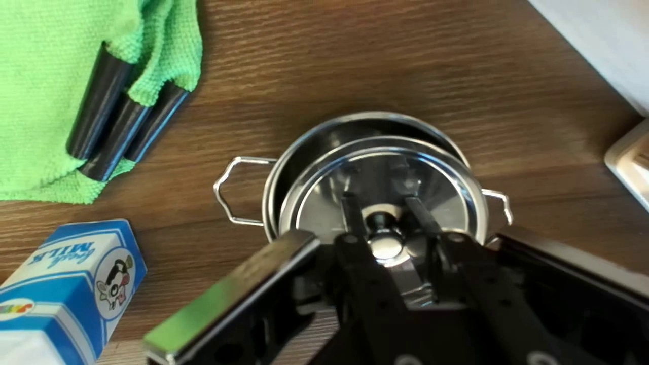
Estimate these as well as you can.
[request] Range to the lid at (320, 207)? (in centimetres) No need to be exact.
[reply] about 17 cm
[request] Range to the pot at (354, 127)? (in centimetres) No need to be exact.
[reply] about 16 cm
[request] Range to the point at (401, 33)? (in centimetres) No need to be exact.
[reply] about 17 cm
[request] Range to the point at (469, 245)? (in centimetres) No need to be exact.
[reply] about 12 cm
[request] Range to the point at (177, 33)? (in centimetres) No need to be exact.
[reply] about 16 cm
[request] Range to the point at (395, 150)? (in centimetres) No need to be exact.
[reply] about 15 cm
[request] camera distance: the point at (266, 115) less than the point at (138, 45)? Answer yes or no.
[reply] no
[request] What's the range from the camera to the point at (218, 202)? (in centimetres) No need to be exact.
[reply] about 21 cm
